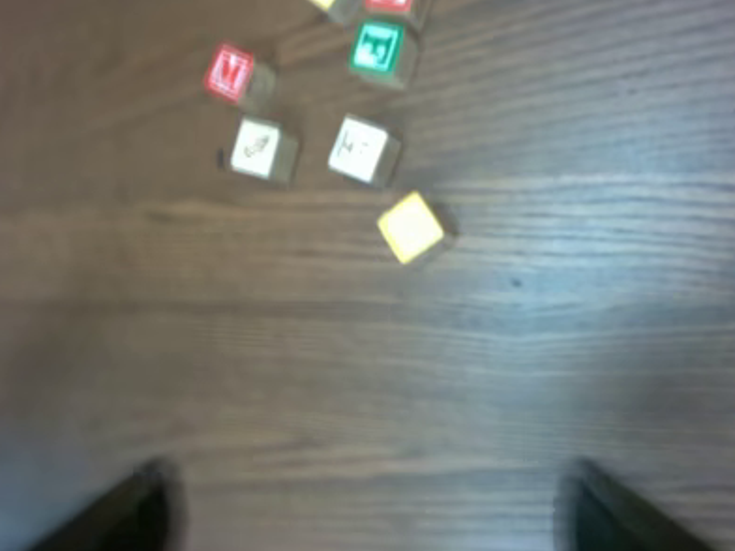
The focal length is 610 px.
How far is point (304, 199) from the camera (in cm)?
40.6
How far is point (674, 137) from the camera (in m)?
0.323
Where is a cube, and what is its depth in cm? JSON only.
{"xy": [366, 150], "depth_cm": 35.8}
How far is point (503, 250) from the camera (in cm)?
35.6
